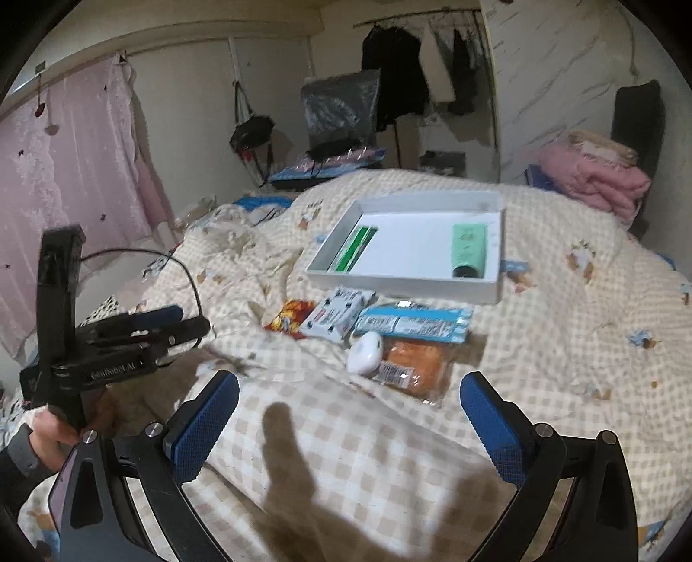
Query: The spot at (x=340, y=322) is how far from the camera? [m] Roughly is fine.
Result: 0.29 m, roughly.
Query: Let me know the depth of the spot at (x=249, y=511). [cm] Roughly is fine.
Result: Estimated at 11 cm.
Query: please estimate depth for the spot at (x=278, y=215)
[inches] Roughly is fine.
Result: Around 37 in.
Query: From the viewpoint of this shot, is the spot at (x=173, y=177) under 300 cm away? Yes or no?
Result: yes
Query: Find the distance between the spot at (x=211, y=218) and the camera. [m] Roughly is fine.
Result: I'd estimate 1.16 m.
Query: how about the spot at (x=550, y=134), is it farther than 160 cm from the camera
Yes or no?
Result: no
